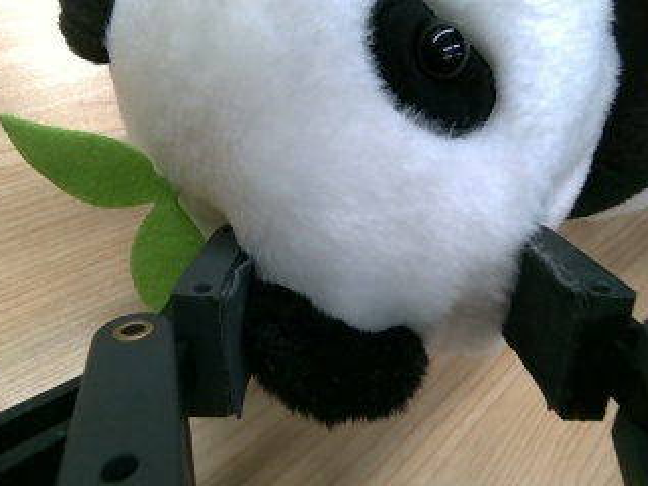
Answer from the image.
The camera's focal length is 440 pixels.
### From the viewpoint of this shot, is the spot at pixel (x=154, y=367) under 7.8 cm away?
Yes

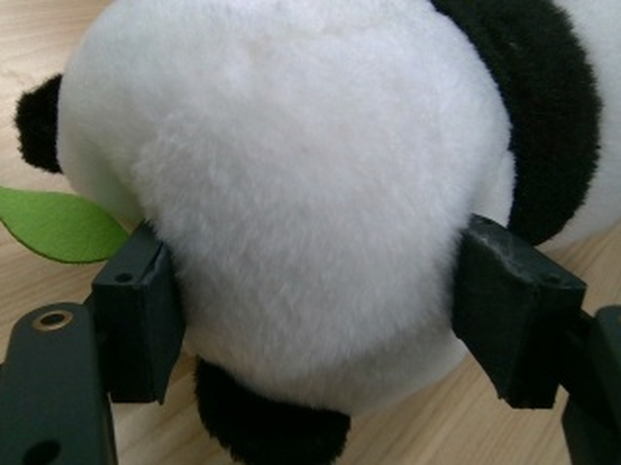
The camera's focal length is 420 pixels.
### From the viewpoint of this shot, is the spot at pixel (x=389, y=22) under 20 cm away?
Yes

